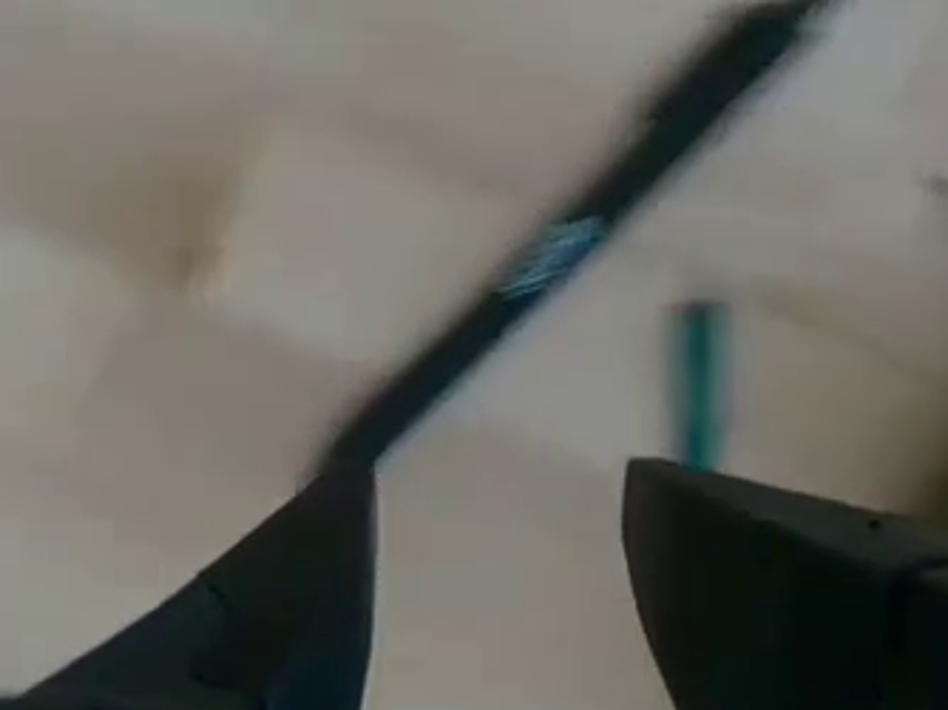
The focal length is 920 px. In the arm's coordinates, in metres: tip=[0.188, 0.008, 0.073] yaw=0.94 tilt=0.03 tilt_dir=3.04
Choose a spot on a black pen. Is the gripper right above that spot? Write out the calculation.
Black pen: pixel (574, 234)
Going straight down, the gripper lands at: (493, 296)
Error right in the picture ≈ 0.016 m
Error up in the picture ≈ 0.013 m
Picture right, in the arm's axes = (cos(yaw), sin(yaw)) = (cos(0.94), sin(0.94)) = (0.590, 0.808)
Picture up, in the arm's axes = (-sin(yaw), cos(yaw)) = (-0.808, 0.590)
Move = error right * picture right + error up * picture up = 0.016 * (0.590, 0.808) + 0.013 * (-0.808, 0.590) = (-0.001, 0.021) m
New position = tip + move = (0.188, 0.008) + (-0.001, 0.021) = (0.187, 0.029) m
Distance to move = sqrt((-0.001)^2 + 0.021^2) = 0.021 m
Lined up (within 0.02 m)? 0.021 >= 0.02, so no
